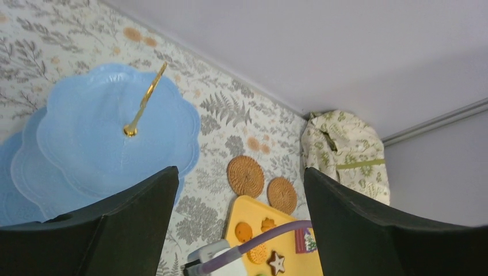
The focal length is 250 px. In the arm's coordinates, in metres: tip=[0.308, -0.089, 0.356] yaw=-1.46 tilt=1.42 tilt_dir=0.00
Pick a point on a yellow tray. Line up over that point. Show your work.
Yellow tray: pixel (251, 211)
Spot straight below the gripper: (121, 237)
Gap right in the picture ~ 0.262 m
Gap up in the picture ~ 0.078 m
Picture right, in the arm's axes = (cos(yaw), sin(yaw)) = (cos(-1.46), sin(-1.46)) = (0.111, -0.994)
Picture up, in the arm's axes = (-sin(yaw), cos(yaw)) = (0.994, 0.111)
Move = gap right * picture right + gap up * picture up = 0.262 * (0.111, -0.994) + 0.078 * (0.994, 0.111) = (0.107, -0.252) m
Goal = tip + move = (0.308, -0.089) + (0.107, -0.252) = (0.415, -0.341) m
Length of the move = sqrt(0.107**2 + (-0.252)**2) = 0.274 m
Lined up before the move (within 0.02 m)? 0.274 >= 0.02, so no
